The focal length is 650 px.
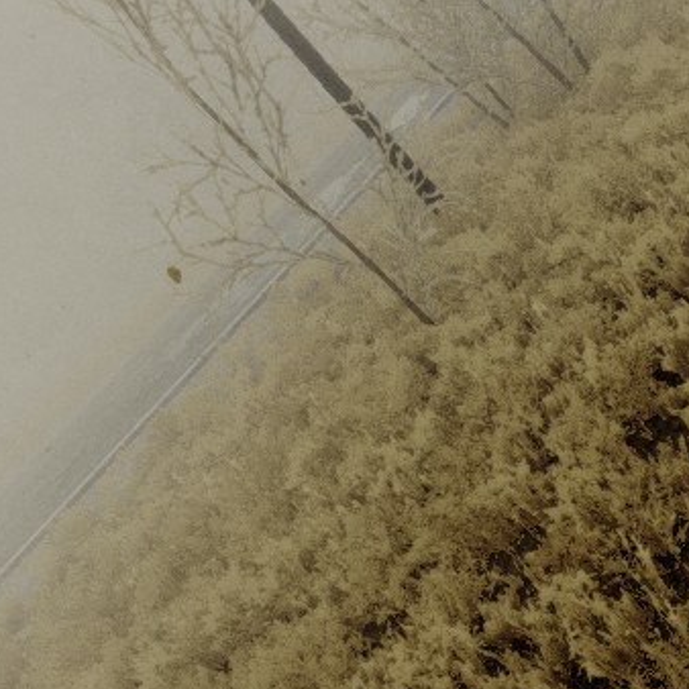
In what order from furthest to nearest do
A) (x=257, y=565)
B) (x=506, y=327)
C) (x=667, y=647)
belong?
(x=257, y=565) > (x=506, y=327) > (x=667, y=647)

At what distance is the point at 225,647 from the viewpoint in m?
7.09

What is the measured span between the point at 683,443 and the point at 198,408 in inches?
334

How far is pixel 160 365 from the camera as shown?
16.9m

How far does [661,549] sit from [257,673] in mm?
3300

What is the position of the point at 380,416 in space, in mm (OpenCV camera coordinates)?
(415, 749, 7355)

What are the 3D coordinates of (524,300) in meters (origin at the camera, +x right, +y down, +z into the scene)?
(1.98, -0.51, 7.00)

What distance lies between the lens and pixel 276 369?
34.5ft

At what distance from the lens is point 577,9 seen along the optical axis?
12.3m

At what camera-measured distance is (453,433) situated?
6.90m

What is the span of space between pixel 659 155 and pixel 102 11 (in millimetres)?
32382

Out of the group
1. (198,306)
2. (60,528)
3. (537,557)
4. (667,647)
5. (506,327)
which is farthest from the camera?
(198,306)

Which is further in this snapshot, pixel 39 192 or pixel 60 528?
pixel 39 192

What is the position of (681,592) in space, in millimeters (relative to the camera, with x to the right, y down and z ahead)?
(2107, 1506, 4181)

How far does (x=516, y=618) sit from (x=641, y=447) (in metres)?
1.58

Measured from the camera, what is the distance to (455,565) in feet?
17.8

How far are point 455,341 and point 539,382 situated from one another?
1.38 meters

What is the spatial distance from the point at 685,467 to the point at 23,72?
34.7 metres

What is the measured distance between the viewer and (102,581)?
9693mm

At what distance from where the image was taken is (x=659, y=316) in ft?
17.5

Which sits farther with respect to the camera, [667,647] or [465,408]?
[465,408]

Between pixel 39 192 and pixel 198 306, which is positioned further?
pixel 39 192

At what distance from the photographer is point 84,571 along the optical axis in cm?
1107
